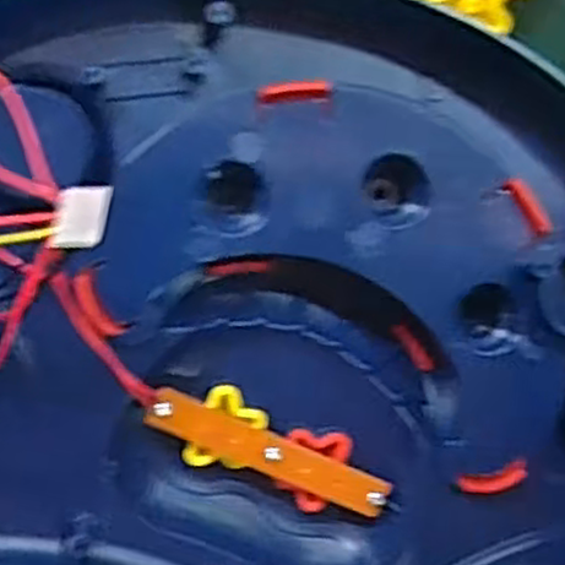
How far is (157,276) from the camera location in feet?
0.897

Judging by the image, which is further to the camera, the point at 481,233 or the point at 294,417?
the point at 294,417

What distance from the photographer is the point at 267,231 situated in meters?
0.275

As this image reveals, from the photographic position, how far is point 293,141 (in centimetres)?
27.4

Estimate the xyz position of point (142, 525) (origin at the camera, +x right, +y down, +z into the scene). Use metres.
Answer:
(-0.044, 0.077, 0.280)

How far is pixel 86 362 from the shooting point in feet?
0.900

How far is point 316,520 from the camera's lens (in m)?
0.291

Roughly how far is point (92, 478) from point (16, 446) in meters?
0.025

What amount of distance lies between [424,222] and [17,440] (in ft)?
0.471

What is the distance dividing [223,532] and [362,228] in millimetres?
108

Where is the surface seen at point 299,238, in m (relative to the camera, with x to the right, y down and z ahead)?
(0.005, -0.014, 0.277)

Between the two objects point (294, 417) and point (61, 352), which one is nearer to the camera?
point (61, 352)

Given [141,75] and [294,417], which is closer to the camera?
[141,75]

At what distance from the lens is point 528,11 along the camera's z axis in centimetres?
30.5

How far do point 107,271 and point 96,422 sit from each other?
47mm

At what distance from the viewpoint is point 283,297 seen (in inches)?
11.64

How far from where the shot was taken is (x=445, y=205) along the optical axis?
0.285 metres

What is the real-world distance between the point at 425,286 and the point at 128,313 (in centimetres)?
9.4

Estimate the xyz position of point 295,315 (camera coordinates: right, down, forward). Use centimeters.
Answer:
(0.4, 1.1, 29.7)

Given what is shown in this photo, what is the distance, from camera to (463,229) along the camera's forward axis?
11.27 inches

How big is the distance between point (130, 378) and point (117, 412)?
13 millimetres
